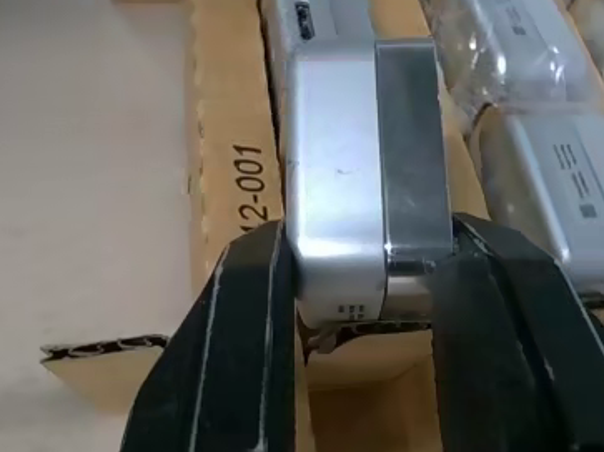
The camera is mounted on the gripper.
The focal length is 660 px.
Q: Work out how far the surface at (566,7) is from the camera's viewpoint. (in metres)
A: The camera is 0.183 m from the surface at (566,7).
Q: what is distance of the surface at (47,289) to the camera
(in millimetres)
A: 159 mm.
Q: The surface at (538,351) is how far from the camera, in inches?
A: I'd say 2.5 in.
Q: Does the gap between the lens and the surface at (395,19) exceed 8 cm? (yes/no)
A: Yes.
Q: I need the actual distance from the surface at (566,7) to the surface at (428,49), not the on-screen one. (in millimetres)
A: Close to 107 mm.
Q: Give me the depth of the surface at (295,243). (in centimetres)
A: Depth: 9.0 cm.
